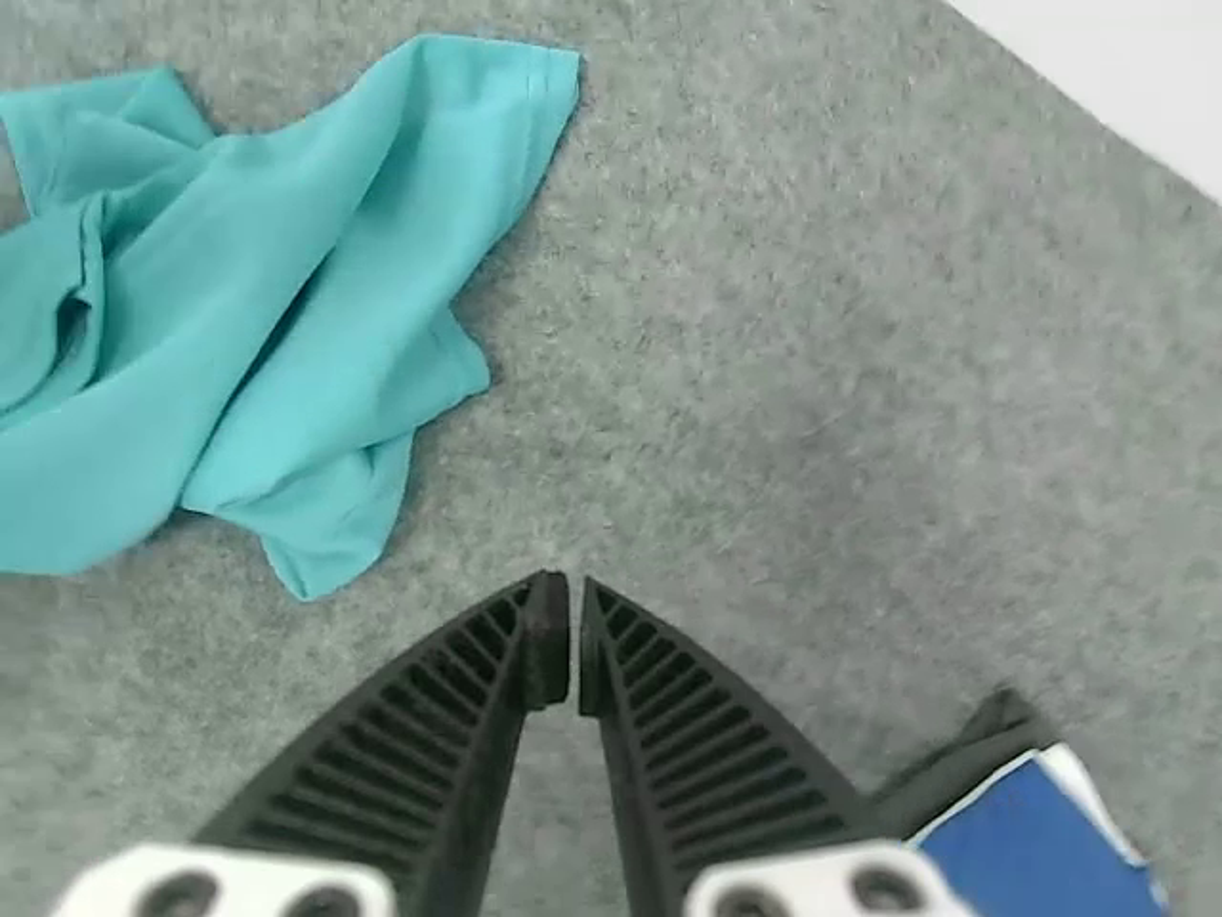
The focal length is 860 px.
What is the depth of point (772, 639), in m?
0.342
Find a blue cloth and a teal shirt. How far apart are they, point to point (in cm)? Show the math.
Blue cloth: at (1039, 841), depth ≈ 32.0 cm
Teal shirt: at (249, 342), depth ≈ 26.9 cm
Difference in the image plane ≈ 32.4 cm
Depth difference = 32.0 − 26.9 = 5.1 cm
Total distance = √(difference in the image plane² + depth difference²) = √(32.4² + 5.1²) = 32.8 cm
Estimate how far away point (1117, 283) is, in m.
0.407
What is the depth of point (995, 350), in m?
0.383
